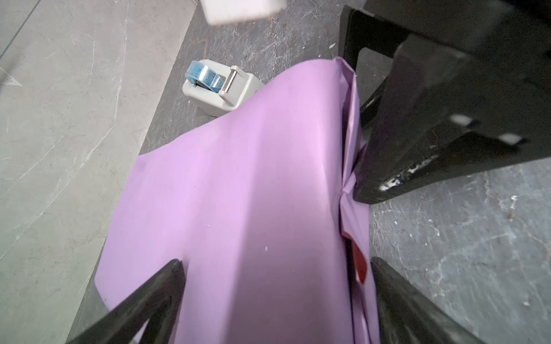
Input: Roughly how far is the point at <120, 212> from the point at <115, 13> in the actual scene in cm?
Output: 49.6cm
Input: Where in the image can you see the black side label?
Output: I don't see a black side label.
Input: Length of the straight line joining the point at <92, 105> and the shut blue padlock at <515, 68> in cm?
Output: There isn't a shut blue padlock in this view.
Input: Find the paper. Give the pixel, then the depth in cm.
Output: <238, 193>, 9.7cm
